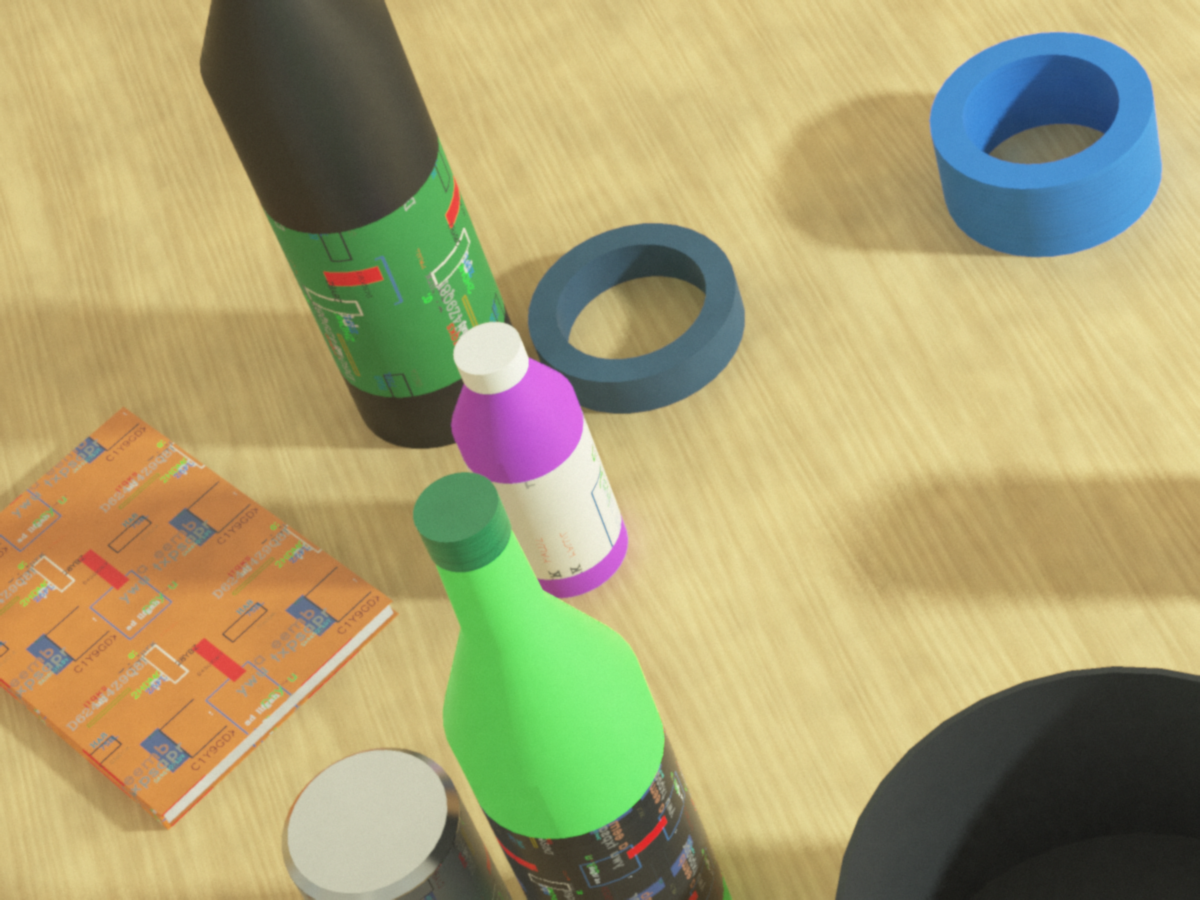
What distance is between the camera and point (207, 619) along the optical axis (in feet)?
4.310

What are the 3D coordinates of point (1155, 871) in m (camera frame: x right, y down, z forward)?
(0.224, 0.170, 1.116)

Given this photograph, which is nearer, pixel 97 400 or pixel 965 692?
pixel 965 692

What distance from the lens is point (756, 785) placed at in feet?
3.914

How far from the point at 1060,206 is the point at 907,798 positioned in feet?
1.237

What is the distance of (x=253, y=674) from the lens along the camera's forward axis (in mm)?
1285

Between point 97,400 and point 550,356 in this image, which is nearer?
point 550,356

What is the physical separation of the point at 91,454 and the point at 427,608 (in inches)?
8.55

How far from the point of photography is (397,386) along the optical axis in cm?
132.9

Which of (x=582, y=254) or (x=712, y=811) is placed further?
(x=582, y=254)

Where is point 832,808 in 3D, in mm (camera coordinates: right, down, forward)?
(99, 153, 1176)

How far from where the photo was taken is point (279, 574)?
4.333 feet

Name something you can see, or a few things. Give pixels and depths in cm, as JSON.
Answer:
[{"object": "bottle", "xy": [537, 461], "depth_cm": 121.2}]

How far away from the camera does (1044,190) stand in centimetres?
131.2

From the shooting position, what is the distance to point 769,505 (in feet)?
4.233

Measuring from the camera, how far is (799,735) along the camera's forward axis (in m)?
1.204

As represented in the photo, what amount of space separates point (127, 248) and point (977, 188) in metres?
0.478

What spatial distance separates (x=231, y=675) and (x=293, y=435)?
0.508 ft
